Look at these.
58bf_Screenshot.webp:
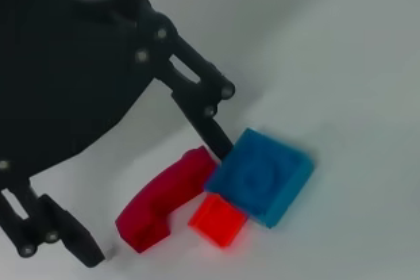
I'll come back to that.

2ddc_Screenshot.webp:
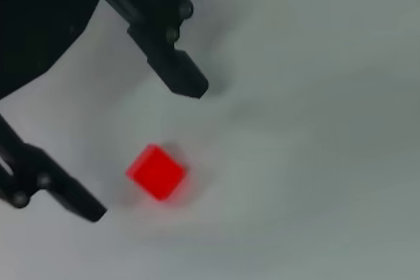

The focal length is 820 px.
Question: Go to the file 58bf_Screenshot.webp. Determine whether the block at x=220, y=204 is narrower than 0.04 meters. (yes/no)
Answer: Yes.

